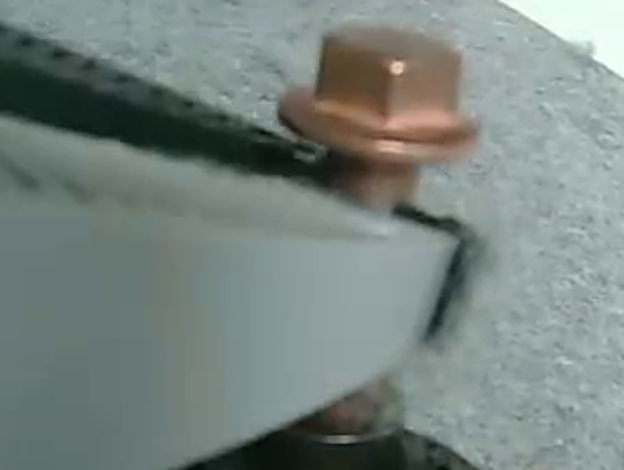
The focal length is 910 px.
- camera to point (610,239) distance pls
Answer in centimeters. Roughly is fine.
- 34 centimeters
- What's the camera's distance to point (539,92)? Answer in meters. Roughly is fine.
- 0.42 meters
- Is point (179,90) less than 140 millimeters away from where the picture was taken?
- No
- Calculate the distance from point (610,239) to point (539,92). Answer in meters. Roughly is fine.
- 0.10 meters
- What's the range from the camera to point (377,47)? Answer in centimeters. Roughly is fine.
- 9 centimeters
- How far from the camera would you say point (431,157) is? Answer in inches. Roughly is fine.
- 4 inches
